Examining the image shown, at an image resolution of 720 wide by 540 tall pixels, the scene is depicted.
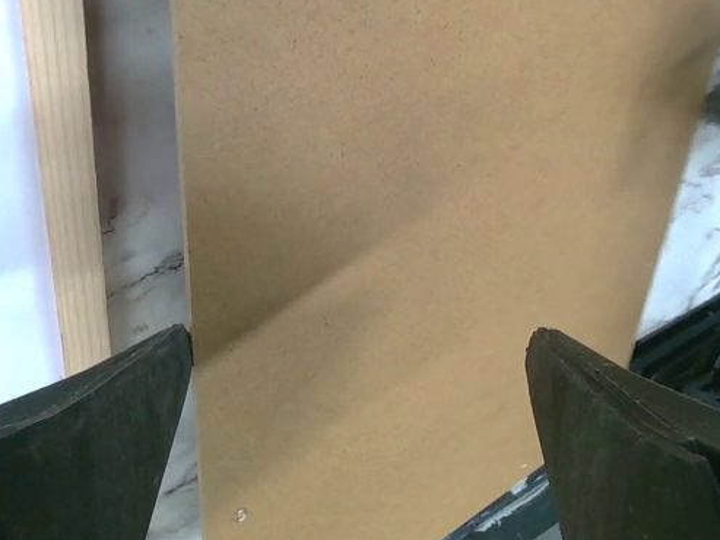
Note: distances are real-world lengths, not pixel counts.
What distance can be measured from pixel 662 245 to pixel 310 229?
0.889ft

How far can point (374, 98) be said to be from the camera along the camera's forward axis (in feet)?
0.594

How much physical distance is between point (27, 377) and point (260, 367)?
0.087 meters

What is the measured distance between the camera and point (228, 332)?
0.173 m

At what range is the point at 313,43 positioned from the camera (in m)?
0.162

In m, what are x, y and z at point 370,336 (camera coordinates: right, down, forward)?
(0.004, 0.025, 0.213)

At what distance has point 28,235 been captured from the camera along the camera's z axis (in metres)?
0.187

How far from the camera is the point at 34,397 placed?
0.098 meters

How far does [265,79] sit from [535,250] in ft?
0.506

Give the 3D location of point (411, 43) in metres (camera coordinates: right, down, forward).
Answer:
(0.016, -0.072, 0.180)

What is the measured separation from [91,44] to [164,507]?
192 mm

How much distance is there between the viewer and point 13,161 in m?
0.177

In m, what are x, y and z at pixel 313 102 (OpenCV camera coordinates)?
(-0.014, -0.049, 0.169)

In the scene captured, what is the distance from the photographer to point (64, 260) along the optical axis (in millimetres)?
195

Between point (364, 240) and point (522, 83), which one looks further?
point (522, 83)

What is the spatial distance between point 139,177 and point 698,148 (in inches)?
12.50

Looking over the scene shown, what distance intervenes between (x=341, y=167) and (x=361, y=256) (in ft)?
0.108

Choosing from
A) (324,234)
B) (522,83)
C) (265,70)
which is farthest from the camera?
(522,83)

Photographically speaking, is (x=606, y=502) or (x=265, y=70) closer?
(x=606, y=502)

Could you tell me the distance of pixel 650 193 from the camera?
316 mm

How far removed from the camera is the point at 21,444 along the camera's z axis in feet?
0.262

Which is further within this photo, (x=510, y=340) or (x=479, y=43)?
(x=510, y=340)

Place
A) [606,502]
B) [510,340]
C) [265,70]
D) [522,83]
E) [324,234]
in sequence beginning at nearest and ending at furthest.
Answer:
1. [606,502]
2. [265,70]
3. [324,234]
4. [522,83]
5. [510,340]
